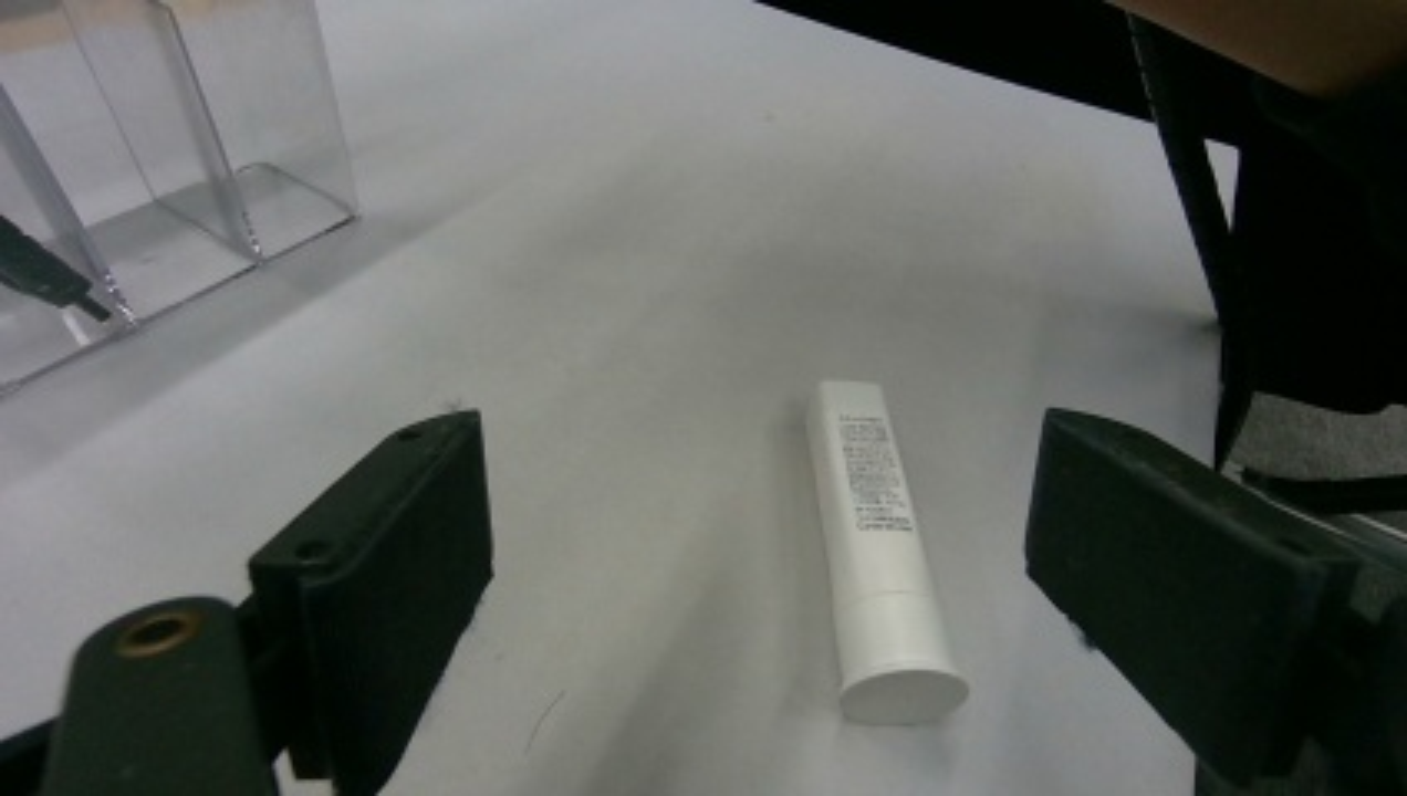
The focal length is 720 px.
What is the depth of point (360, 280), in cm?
24.1
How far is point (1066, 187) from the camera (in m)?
0.353
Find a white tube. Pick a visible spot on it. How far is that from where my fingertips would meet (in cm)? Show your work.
Where the fingertips would meet: pixel (764, 446), depth ≈ 11.4 cm
White tube: pixel (900, 681), depth ≈ 14.4 cm
Forward = object depth − fingertip depth = 14.4 − 11.4 = 3.0 cm
Right of the fingertips ≈ 3.0 cm
Down from the fingertips ≈ 4.9 cm
Straight-line distance = √(forward² + right² + down²) = √(3.0² + 3.0² + 4.9²) = 6.5 cm
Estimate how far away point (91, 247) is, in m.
0.190
